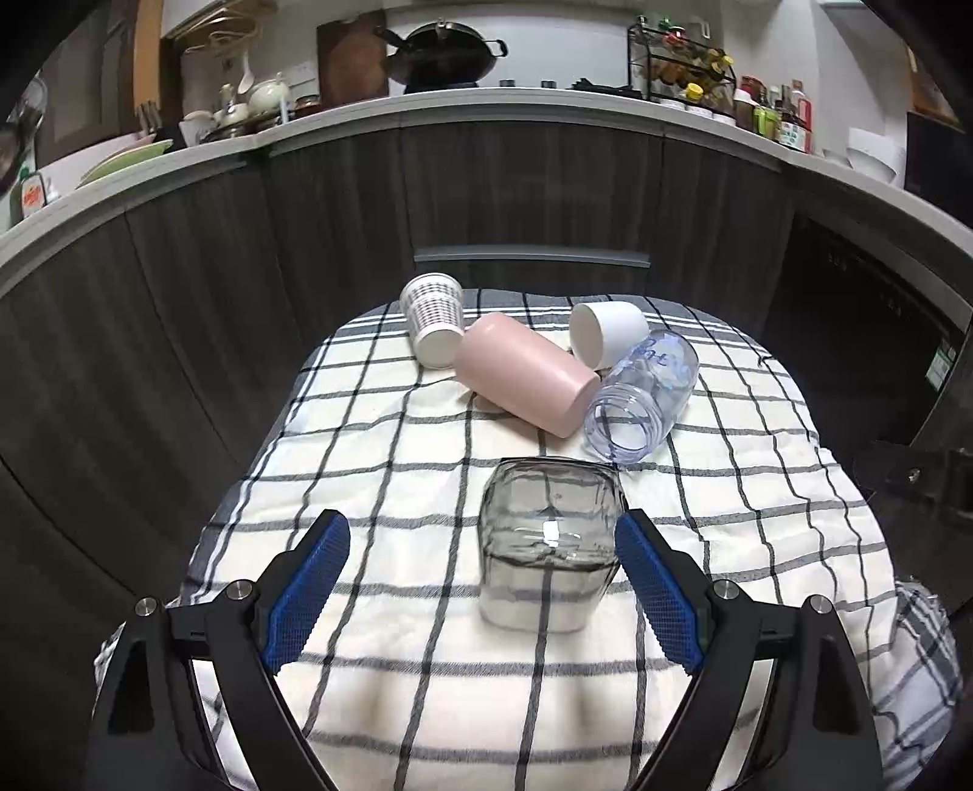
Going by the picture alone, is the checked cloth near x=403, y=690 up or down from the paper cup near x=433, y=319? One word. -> Down.
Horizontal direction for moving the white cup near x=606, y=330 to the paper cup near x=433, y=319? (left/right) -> Left.
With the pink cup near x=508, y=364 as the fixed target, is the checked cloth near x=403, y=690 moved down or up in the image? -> Up.
